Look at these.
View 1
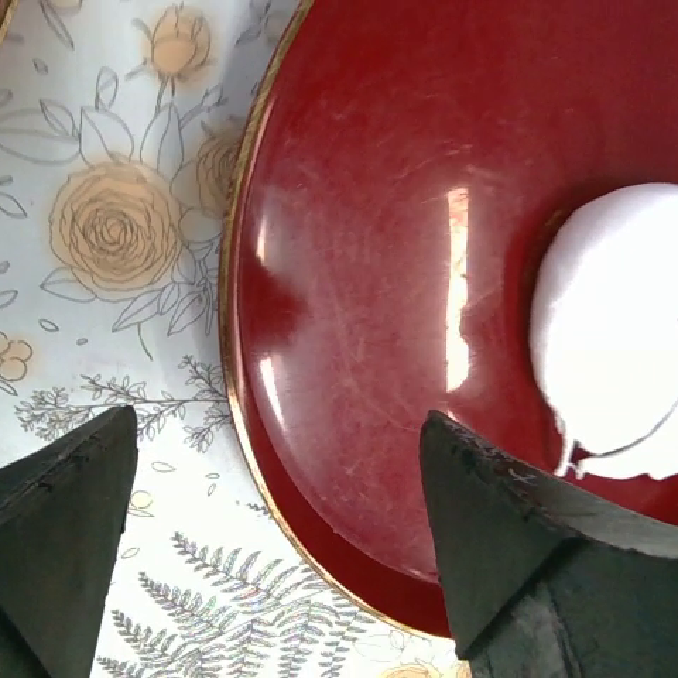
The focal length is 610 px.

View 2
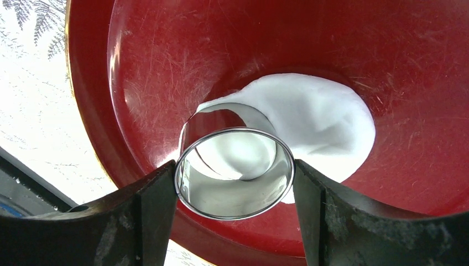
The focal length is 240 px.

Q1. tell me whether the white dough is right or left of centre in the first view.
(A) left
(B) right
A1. B

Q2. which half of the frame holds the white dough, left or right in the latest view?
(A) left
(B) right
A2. B

